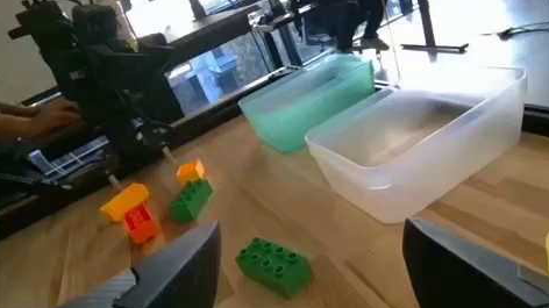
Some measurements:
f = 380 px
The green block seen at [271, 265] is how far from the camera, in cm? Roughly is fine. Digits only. 31
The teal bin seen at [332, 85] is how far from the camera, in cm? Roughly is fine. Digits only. 53
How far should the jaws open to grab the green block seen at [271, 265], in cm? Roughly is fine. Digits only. 3
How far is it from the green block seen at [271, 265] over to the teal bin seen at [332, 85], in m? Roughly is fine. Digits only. 0.30
